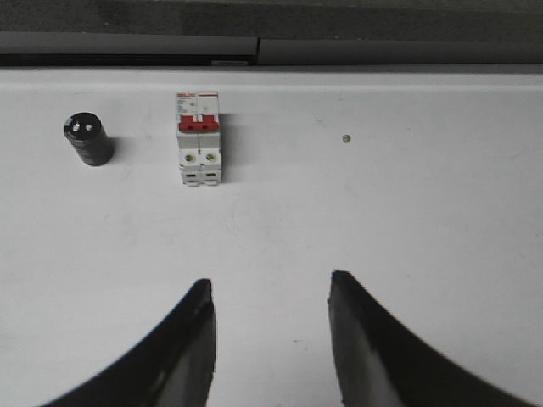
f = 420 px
Moving forward 5 inches along where it's aimed, does the hand stay short of the red switch? Reply YES or NO.
YES
To grab the red switch, do I steer left or right?
Left, judging by the image.
